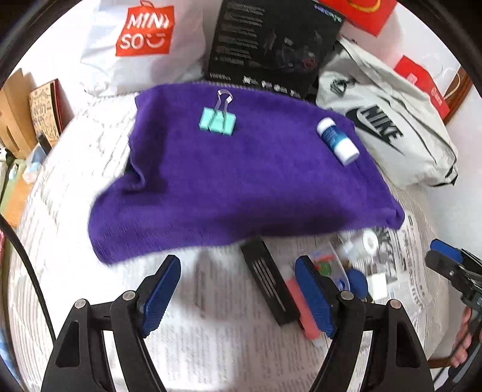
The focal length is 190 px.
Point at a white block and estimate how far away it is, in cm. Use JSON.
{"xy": [377, 286], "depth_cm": 14.5}
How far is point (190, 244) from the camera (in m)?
0.145
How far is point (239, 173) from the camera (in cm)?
19.3
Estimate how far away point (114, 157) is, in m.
0.176
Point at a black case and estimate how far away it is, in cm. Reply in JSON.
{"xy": [267, 283], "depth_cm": 13.9}
